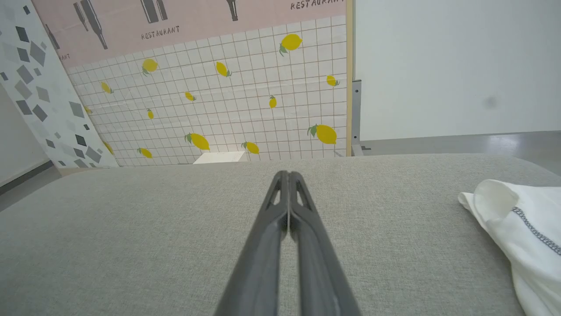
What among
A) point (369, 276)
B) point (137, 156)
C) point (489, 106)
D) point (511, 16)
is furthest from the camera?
point (137, 156)

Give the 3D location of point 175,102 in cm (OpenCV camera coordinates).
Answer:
(-47.0, -24.6, 96.0)

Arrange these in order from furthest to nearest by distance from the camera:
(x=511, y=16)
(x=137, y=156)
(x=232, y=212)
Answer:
1. (x=137, y=156)
2. (x=511, y=16)
3. (x=232, y=212)

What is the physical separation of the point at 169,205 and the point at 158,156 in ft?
3.108

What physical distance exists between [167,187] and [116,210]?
0.266 feet

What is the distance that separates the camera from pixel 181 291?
19.3 cm

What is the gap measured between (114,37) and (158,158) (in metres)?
0.581

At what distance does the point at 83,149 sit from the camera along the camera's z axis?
48.20 inches

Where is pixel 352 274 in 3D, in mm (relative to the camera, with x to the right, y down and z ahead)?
(64, 103, 190)

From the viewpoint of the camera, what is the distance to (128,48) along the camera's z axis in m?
0.872

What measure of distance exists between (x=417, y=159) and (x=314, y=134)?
0.568m

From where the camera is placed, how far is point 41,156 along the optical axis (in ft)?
5.251

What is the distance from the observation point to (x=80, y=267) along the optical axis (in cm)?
23.4

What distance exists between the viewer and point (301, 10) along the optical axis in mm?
703

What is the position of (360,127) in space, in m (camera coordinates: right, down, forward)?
(0.395, -0.148, 1.055)

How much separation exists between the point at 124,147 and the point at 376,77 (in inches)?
51.86

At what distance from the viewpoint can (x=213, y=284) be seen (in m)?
0.195

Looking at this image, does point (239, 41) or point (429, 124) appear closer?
point (239, 41)

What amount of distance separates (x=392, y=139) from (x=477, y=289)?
3.307ft

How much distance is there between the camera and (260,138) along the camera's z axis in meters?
0.969

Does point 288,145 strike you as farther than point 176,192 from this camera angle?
Yes

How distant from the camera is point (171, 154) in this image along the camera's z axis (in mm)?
1119

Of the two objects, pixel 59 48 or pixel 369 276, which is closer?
pixel 369 276
